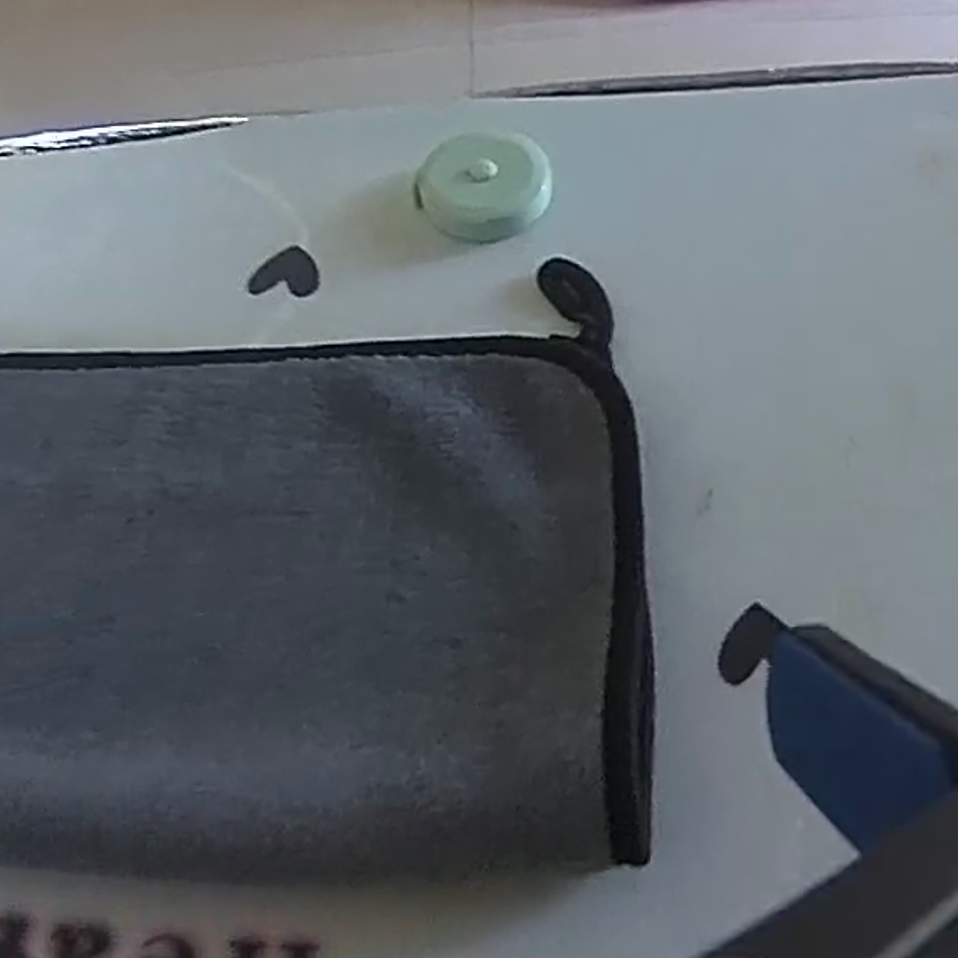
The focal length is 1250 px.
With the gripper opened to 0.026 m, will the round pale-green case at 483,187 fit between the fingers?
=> no
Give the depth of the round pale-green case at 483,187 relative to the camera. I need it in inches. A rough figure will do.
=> 19 in
